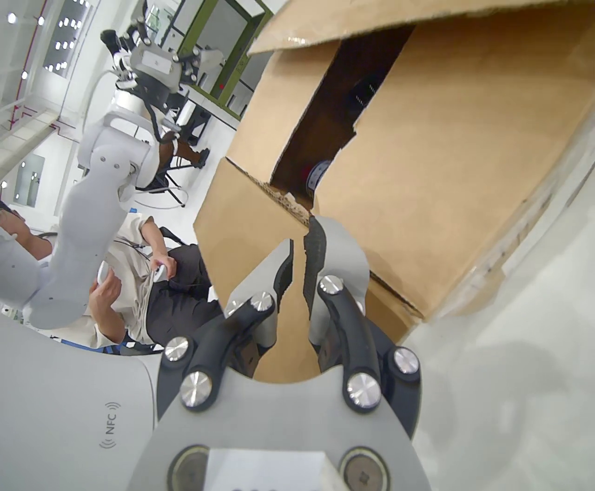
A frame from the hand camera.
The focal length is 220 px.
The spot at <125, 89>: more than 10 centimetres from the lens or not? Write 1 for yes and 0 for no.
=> 1
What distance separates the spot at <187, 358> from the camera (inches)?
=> 2.7 inches
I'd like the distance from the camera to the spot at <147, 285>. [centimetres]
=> 85.0 centimetres
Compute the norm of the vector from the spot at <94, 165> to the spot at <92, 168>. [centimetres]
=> 0.6 centimetres
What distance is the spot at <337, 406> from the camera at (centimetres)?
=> 5.9 centimetres
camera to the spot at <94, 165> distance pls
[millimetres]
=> 315 millimetres
